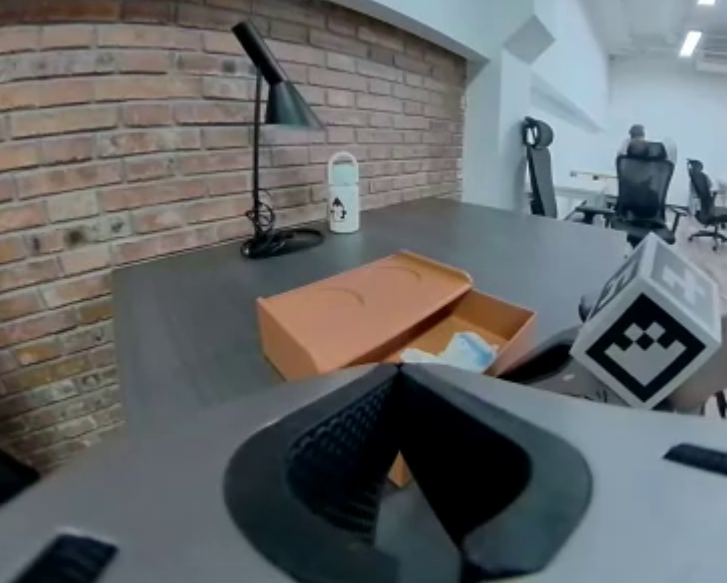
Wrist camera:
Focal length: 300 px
[request] Identify the one closer to the camera: point 241,475 or point 407,197.
[reply] Point 241,475.
[request] Identify the one closer to the camera: point 311,75 or point 439,153.
[reply] Point 311,75.
[request] Identify the one closer to the camera: point 333,187 or point 423,185.
[reply] Point 333,187.
[request] Calculate the distance from point 241,475 to point 333,187.
[reply] 80 centimeters.
[request] Quick one: depth of point 467,123?
[reply] 129 centimeters.
